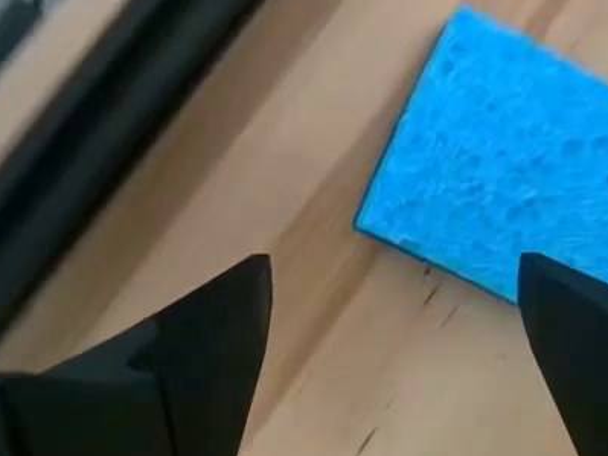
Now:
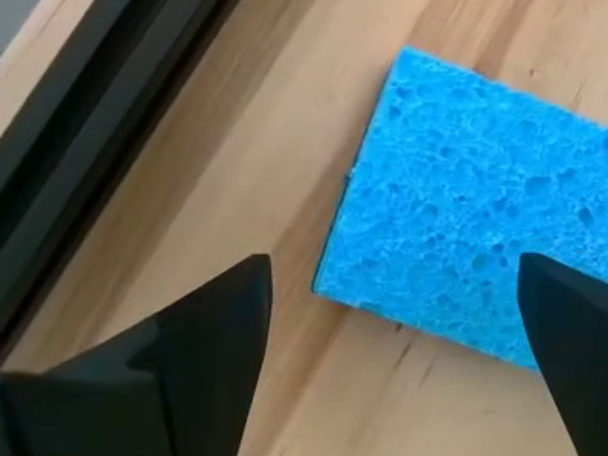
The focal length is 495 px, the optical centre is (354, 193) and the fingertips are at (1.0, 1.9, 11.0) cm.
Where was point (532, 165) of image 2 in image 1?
[570, 129]
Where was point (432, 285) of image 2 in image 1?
[467, 231]
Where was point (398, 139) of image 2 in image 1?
[448, 92]
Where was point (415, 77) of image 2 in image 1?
[469, 35]
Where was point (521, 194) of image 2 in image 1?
[557, 155]
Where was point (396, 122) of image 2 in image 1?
[448, 76]
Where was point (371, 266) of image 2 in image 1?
[414, 206]
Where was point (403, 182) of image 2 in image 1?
[449, 132]
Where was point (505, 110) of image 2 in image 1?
[550, 75]
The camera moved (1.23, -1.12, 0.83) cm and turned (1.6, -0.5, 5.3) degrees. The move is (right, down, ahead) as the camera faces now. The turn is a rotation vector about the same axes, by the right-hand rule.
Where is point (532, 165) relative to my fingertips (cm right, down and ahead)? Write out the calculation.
In image 1: (570, 129)
Lens distortion: small
Without the rotation = (570, 129) rotated by (-1.6, 0.5, -5.3) degrees = (568, 123)
Parallax in y = 123 − 165 = -42 px
Pixels from centre = 123 − 193 = -70 px
Depth = (focal length × move down − pixels from centre × move ahead) ÷ parallax = (495 × (-1.12) − (-70) × 0.83) ÷ (-42) = (-554.4 − (-58.1)) ÷ (-42) = -496.3 ÷ (-42) = 11.8 cm
Right of the camera = (x − centre x) × depth ÷ focal length = (532 − 354) × 11.8 ÷ 495 = 4.2 cm
Down from the camera = (y − centre y) × depth ÷ focal length = (165 − 193) × 11.8 ÷ 495 = -0.7 cm
Offset = (right, down, depth) − fingertips = (4.2, -0.7, 11.8) − (1.0, 1.9, 11.0) = (3.2, -2.6, 0.8) cm
Would the fingertips close on that exact spot? no
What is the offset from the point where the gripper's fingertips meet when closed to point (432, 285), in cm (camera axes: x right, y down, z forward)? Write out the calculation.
In image 1: (467, 231)
Lens distortion: small
Without the rotation = (467, 231) rotated by (-1.6, 0.5, -5.3) degrees = (475, 234)
Parallax in y = 234 − 285 = -51 px
Pixels from centre = 234 − 193 = 41 px
Depth = (focal length × move down − pixels from centre × move ahead) ÷ parallax = (495 × (-1.12) − 41 × 0.83) ÷ (-51) = (-554.4 − 34.03) ÷ (-51) = -588.43 ÷ (-51) = 11.5 cm
Right of the camera = (x − centre x) × depth ÷ focal length = (432 − 354) × 11.5 ÷ 495 = 1.8 cm
Down from the camera = (y − centre y) × depth ÷ focal length = (285 − 193) × 11.5 ÷ 495 = 2.1 cm
Offset = (right, down, depth) − fingertips = (1.8, 2.1, 11.5) − (1.0, 1.9, 11.0) = (0.8, 0.2, 0.5) cm
Would the fingertips close on that exact spot? yes
